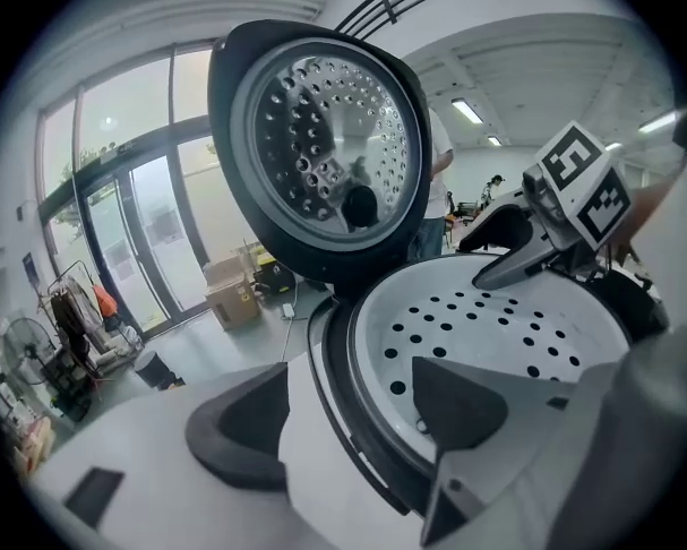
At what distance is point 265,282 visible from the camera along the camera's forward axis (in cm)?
215.0

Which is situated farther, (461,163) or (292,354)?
(461,163)

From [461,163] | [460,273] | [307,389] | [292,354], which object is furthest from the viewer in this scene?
[461,163]

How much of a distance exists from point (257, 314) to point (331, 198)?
209.2 cm

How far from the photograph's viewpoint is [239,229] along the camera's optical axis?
2.264 metres

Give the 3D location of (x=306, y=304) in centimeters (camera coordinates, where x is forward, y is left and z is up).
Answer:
(192.8, 42.8, -34.4)

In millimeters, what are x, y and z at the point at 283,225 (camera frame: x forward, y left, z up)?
(133, 49, 40)

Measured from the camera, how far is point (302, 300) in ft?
6.650

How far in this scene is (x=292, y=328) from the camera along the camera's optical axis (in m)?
1.581

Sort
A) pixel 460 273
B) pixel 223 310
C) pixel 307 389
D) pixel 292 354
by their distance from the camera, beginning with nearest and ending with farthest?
pixel 460 273 → pixel 307 389 → pixel 292 354 → pixel 223 310

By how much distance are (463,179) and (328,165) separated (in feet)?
21.740

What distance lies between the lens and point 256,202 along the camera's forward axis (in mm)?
117

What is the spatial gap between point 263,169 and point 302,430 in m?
0.339

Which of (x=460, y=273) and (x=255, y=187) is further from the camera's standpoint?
(x=460, y=273)

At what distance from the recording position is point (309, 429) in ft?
0.691

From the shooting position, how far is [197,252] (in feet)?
6.546

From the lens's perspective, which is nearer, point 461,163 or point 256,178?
point 256,178

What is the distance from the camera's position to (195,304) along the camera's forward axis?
2127 mm

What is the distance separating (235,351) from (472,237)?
6.368 ft

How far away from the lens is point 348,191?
0.559 ft

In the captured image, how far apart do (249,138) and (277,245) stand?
8.7cm

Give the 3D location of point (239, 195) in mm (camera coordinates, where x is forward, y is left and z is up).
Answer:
(112, 79, 60)

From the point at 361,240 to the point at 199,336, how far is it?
98.55 inches
